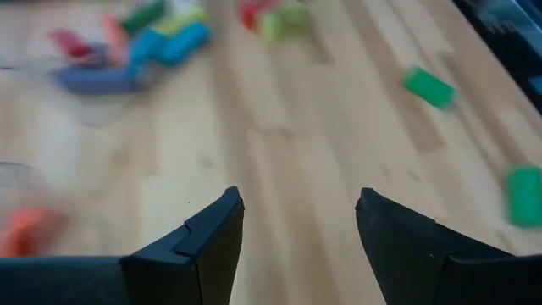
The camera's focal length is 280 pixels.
[INFO] the surface at (475, 84) range from camera: 36.3 centimetres
[INFO] the surface at (82, 85) z distance from camera: 32.0 centimetres
[INFO] the surface at (69, 147) depth: 30.5 centimetres
[INFO] camera-to-surface at (181, 28) distance: 36.4 centimetres
[INFO] the surface at (238, 182) vs the surface at (221, 13) nearer: the surface at (238, 182)
[INFO] the surface at (389, 234) camera range: 8.0 centimetres
